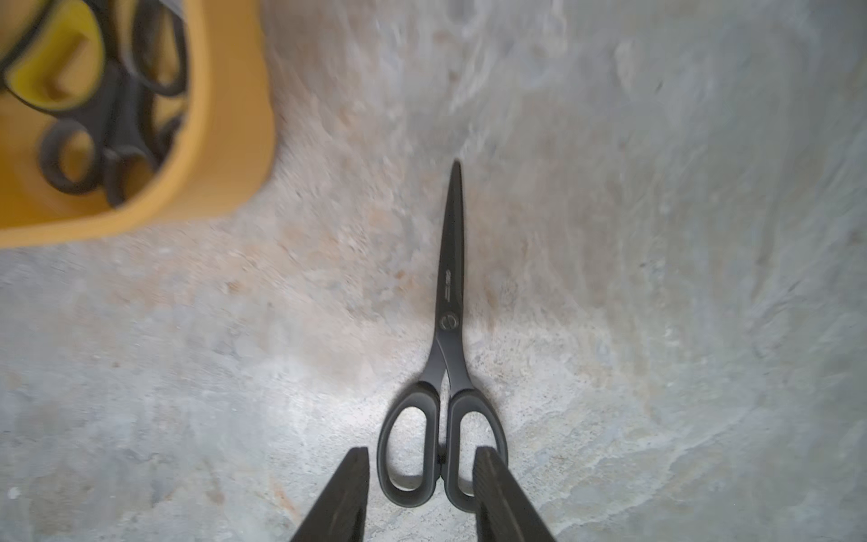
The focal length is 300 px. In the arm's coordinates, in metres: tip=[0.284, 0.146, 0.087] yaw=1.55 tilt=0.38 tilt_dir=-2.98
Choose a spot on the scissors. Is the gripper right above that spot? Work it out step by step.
Scissors: at (420, 396)
Spot straight below the gripper: (431, 371)
Offset right in the picture ≈ -0.007 m
Offset up in the picture ≈ -0.012 m
Picture right, in the arm's axes = (cos(yaw), sin(yaw)) = (cos(1.55), sin(1.55)) = (0.021, 1.000)
Picture up, in the arm's axes = (-sin(yaw), cos(yaw)) = (-1.000, 0.021)
Move = offset right × picture right + offset up × picture up = -0.007 × (0.021, 1.000) + (-0.012) × (-1.000, 0.021) = (0.012, -0.007) m
Goal = tip + move = (0.284, 0.146) + (0.012, -0.007) = (0.296, 0.139) m
Distance to move = √(0.012² + (-0.007)²) = 0.014 m
Lined up (within 0.02 m)? 0.014 < 0.02, so yes
